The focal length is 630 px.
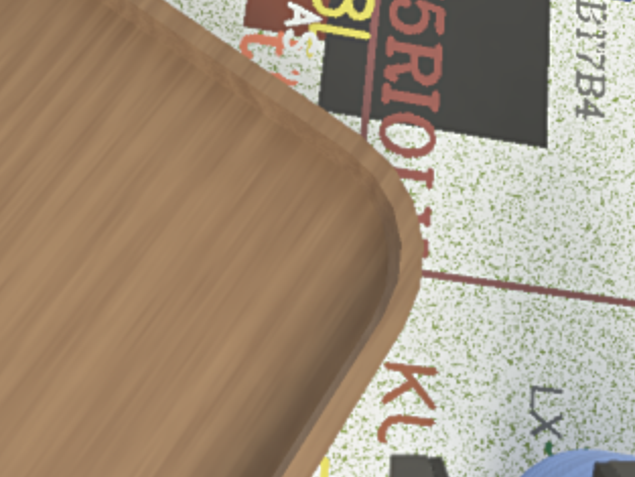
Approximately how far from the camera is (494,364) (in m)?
0.20

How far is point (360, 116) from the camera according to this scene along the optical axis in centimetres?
21.6

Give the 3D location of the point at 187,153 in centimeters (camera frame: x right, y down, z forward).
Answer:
(-4.2, -2.7, 19.9)

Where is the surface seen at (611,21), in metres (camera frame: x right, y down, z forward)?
(0.109, -0.081, 0.243)

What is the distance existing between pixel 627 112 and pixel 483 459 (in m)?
0.14

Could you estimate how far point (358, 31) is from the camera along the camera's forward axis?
0.22 meters

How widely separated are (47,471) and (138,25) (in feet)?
0.46

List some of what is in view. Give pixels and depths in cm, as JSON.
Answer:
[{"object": "tray", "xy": [45, 291], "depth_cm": 18.2}]

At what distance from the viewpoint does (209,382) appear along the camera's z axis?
7.26 inches

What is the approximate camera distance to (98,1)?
0.674 feet

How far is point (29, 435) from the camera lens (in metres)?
0.17

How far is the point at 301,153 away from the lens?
0.21 m

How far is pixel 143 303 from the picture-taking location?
186mm
